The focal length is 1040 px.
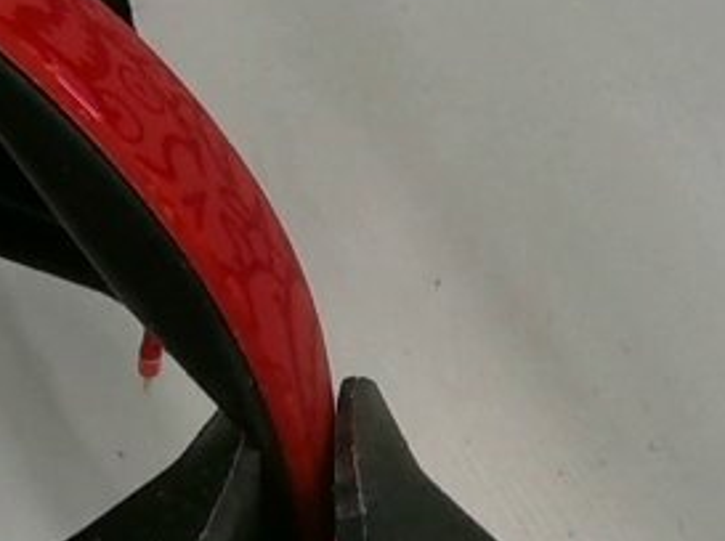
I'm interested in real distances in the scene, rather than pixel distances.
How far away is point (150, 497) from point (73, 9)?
0.163 ft

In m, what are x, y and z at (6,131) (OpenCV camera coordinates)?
(-0.036, -0.014, 0.105)

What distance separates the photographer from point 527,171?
0.450m

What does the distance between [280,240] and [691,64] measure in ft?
1.275

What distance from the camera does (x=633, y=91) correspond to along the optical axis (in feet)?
1.507

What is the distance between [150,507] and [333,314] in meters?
0.341

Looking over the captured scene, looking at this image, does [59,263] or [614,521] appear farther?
[614,521]

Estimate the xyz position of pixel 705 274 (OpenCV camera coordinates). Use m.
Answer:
(0.142, 0.002, 0.433)

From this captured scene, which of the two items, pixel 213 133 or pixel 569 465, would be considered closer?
pixel 213 133

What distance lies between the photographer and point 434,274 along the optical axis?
0.437m

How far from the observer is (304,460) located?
11.2 cm

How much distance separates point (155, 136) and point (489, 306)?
1.105 feet

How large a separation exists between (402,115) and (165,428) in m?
0.169

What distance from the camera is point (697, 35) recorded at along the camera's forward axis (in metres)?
0.466

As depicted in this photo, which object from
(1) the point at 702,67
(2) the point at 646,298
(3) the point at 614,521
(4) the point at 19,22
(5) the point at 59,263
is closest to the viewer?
(4) the point at 19,22

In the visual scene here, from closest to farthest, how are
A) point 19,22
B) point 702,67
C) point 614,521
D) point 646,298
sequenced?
point 19,22 → point 614,521 → point 646,298 → point 702,67

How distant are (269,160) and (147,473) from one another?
14.3cm

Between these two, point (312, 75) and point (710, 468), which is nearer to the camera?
point (710, 468)

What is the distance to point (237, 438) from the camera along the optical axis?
111 mm

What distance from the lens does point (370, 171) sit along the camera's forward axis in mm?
452

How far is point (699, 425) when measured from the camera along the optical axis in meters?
0.414

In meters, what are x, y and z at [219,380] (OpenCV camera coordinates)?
(-0.015, 0.012, 0.109)

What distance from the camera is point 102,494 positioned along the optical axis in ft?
1.359
